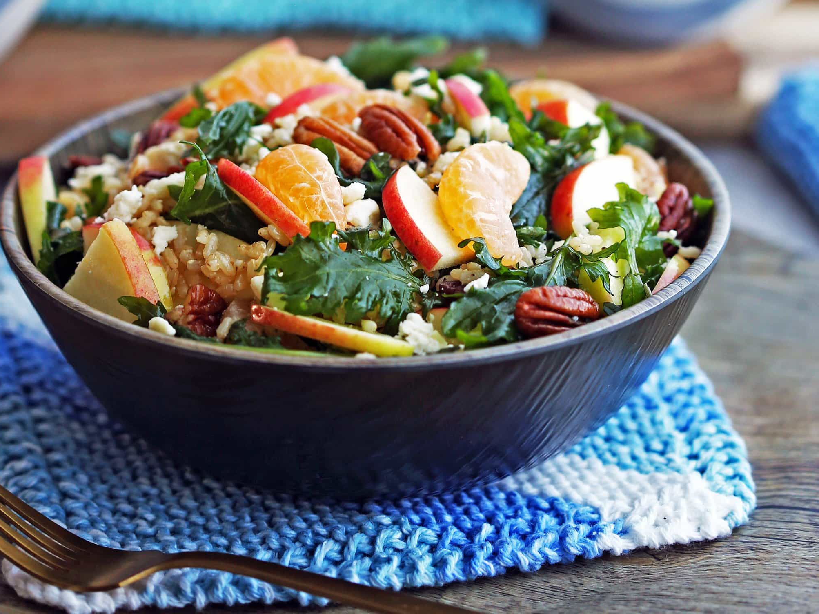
The vector from the blue knitted placemat near (375, 539) to the dark wooden bowl near (363, 395) has a length of 2 in.
In this image, the depth of the blue knitted placemat near (375, 539) is roughly 19 in.
